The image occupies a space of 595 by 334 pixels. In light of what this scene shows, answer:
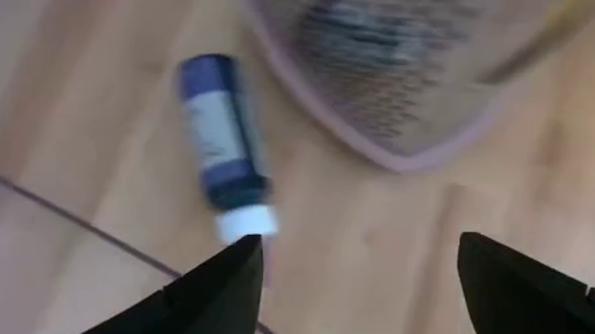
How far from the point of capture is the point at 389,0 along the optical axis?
6.66 inches

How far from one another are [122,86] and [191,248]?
100 mm

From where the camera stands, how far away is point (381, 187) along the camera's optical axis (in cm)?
24.8

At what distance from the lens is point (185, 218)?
0.24 metres

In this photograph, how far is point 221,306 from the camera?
0.247 feet

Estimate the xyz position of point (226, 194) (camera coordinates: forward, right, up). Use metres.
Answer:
(0.211, -0.034, -0.013)

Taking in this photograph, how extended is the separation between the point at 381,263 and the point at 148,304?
0.18 metres

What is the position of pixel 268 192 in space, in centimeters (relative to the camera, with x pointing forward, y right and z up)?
(24.4, -1.5, -1.5)

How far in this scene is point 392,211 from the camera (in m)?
0.24

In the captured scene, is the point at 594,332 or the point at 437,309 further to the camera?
the point at 437,309

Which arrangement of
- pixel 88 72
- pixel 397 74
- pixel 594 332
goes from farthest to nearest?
1. pixel 88 72
2. pixel 397 74
3. pixel 594 332

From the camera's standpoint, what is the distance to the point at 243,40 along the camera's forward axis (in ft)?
0.87

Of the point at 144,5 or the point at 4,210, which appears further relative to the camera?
the point at 144,5

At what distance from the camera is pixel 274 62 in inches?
10.09

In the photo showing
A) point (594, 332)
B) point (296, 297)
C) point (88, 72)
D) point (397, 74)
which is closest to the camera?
point (594, 332)

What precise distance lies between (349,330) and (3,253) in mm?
184

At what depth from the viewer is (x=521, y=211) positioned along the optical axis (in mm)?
248

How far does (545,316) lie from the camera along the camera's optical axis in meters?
0.07

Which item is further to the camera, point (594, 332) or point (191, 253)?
point (191, 253)

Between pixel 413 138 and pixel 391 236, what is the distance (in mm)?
57

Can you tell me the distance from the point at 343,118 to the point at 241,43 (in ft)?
0.26

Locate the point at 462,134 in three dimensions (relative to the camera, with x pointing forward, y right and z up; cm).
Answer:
(22.8, 8.9, 1.7)

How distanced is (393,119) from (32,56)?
0.20 meters
